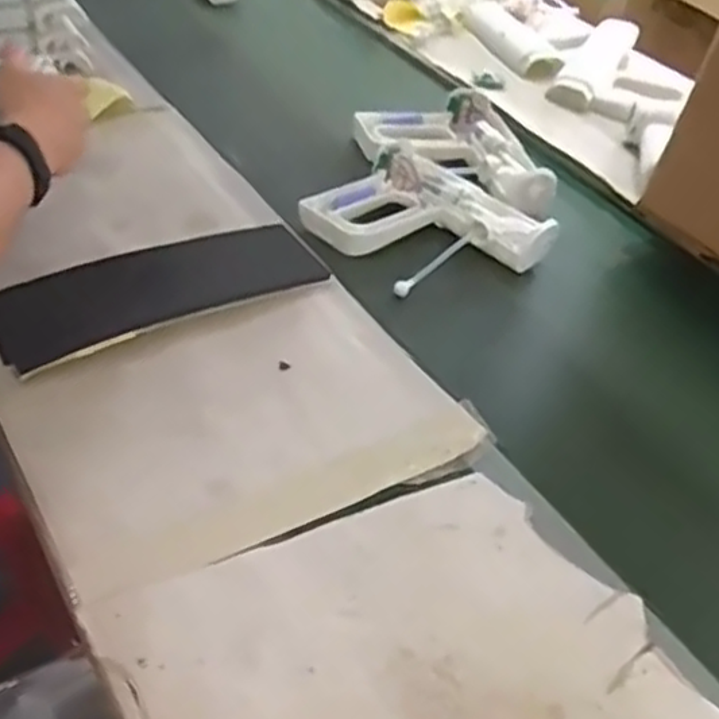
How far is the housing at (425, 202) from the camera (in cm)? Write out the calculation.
Edge pixels: (299, 201), (558, 227)
Real size ≈ 27.1 cm
Apparent size = √((558 - 299)² + (227 - 201)²) = 260 px
Focal length ≈ 810 px
Distance = focal length · real size / apparent size = 810 · 27.1 / 260 = 84.4 cm
